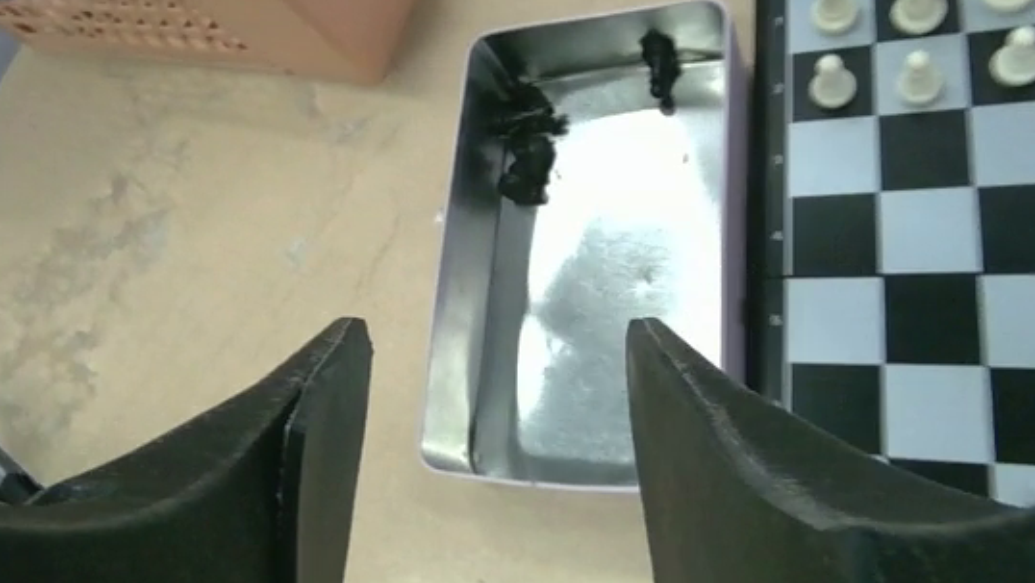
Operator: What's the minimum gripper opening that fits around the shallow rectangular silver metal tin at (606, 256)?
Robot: 12.1 centimeters
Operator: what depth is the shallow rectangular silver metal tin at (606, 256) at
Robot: 36.1 centimeters
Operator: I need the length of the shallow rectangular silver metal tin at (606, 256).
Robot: 19.4 centimeters
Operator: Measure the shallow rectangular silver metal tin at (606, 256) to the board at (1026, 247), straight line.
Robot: 15.5 centimeters
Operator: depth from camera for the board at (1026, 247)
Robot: 28.2 centimeters
